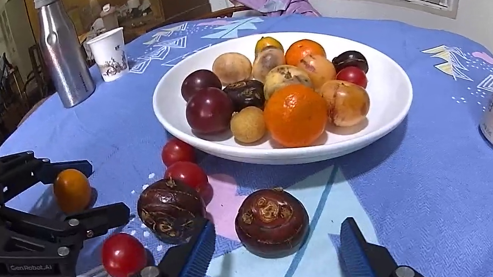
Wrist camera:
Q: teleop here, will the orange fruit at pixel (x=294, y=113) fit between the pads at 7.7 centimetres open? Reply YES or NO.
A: YES.
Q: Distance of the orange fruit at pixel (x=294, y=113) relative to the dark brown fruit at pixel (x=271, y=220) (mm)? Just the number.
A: 77
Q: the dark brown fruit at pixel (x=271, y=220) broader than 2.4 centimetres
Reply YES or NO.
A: YES.
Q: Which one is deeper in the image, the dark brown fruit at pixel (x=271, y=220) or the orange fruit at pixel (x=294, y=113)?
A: orange fruit
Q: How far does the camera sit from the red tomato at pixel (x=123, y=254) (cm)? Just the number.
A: 12.1
